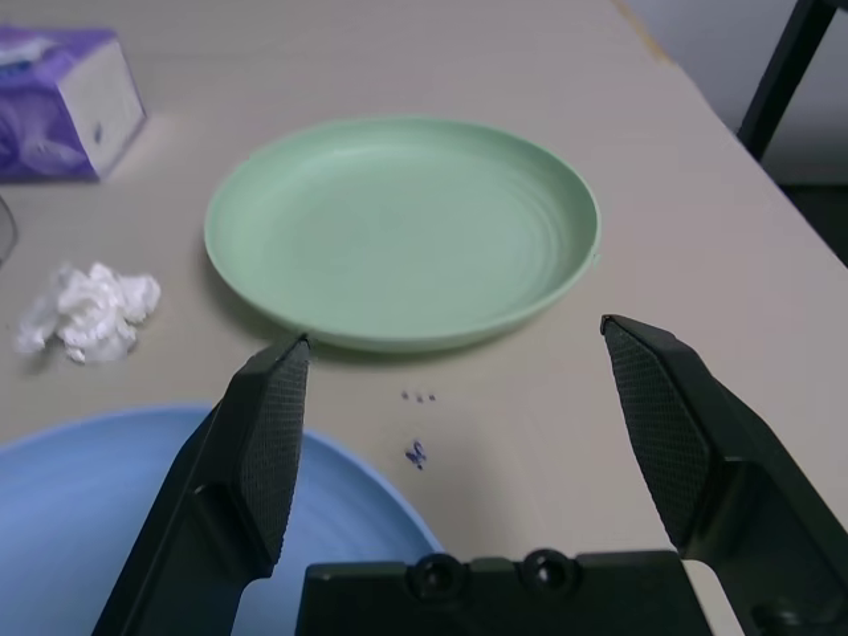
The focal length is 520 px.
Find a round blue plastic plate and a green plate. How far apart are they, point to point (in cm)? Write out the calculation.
Round blue plastic plate: pixel (81, 482), depth ~ 17.8 cm
Green plate: pixel (378, 235), depth ~ 27.6 cm
Offset in the image plane ~ 13.8 cm
Depth offset = 27.6 - 17.8 = 9.8 cm
Straight-line distance = sqrt(offset in the image plane**2 + depth offset**2) = sqrt(13.8**2 + 9.8**2) = 16.9 cm
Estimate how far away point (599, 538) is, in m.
0.174
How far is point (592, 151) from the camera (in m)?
0.353
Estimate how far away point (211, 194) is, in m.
0.312
